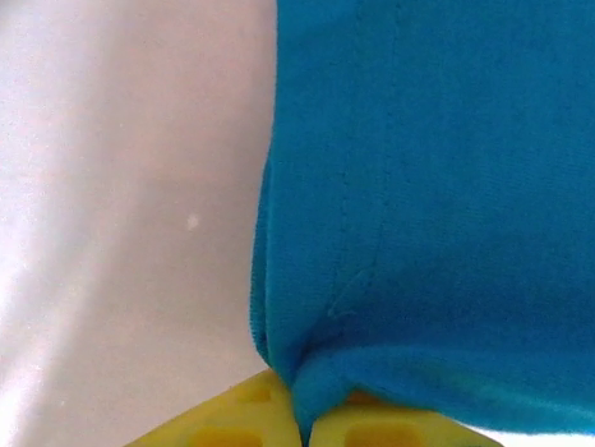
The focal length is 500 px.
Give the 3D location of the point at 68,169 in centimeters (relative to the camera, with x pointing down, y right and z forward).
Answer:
(-1.1, -4.6, 10.0)

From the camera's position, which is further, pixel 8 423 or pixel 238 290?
pixel 8 423

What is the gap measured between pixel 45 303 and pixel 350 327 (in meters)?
0.070

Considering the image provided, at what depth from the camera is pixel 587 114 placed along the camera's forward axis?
0.086m

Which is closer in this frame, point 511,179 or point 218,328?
point 511,179

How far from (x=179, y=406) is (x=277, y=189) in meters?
0.062

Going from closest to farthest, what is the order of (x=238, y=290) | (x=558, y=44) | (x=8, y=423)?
(x=558, y=44)
(x=238, y=290)
(x=8, y=423)

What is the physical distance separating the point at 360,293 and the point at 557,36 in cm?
5.5

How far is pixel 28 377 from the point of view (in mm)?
121

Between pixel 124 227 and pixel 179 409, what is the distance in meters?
0.047

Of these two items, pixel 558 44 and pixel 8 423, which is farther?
pixel 8 423

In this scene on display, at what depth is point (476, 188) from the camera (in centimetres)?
9.0

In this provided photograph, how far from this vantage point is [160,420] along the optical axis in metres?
0.121

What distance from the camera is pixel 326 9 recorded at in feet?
0.277

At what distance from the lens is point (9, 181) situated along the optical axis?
10.2 cm

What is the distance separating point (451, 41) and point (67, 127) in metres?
0.073

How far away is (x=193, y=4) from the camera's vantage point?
0.283 ft

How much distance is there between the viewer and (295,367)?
84 mm

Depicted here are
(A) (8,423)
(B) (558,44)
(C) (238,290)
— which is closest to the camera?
(B) (558,44)

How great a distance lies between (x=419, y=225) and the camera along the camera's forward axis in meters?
0.090

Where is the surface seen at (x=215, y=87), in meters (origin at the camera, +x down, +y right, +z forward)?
(-0.025, -0.015, 0.091)

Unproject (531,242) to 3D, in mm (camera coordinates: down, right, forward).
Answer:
(3, 43, 92)
